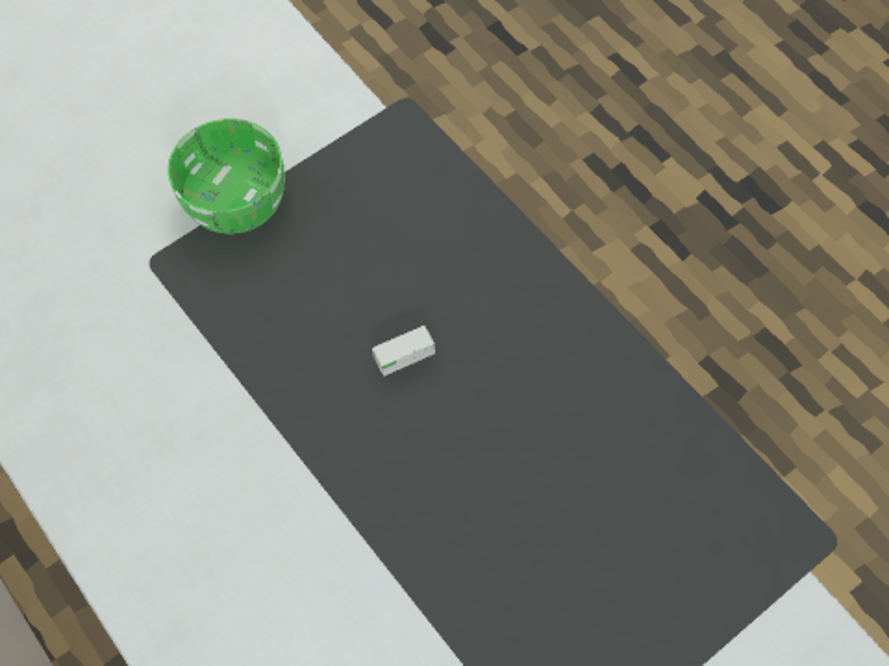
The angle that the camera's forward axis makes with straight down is 27°.
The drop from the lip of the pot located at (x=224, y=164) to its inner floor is 41 millimeters.
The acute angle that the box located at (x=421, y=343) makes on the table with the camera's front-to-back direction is 68°.
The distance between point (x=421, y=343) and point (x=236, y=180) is 269 millimeters.
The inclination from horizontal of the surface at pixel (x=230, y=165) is 0°.
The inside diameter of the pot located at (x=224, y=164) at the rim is 106 millimeters.
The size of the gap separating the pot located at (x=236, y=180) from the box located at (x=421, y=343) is 182 millimeters.
